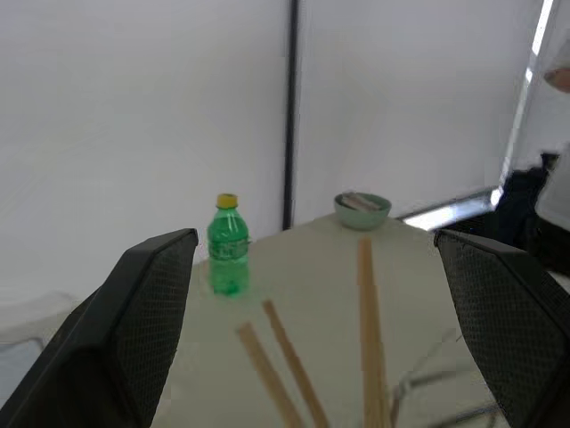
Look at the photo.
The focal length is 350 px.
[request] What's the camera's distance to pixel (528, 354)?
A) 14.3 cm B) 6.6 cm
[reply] B
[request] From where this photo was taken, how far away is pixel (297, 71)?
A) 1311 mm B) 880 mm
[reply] B
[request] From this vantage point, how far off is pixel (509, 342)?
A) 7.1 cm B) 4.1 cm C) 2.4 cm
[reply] A
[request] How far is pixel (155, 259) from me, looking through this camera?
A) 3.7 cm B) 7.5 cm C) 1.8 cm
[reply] B
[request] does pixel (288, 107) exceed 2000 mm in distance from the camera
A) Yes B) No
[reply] B
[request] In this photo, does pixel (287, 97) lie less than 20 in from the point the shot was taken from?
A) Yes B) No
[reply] B
